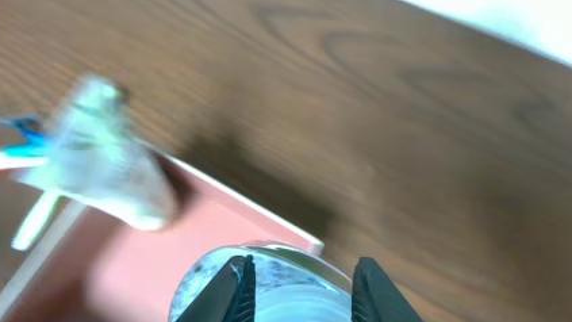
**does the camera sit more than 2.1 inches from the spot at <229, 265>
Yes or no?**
yes

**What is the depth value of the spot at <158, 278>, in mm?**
437 millimeters

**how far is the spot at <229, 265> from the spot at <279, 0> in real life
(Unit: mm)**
516 millimeters

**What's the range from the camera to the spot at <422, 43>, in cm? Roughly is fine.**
53 centimeters

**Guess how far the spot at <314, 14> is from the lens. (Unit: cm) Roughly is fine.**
55 centimeters

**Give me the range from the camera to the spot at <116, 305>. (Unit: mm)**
430 millimeters

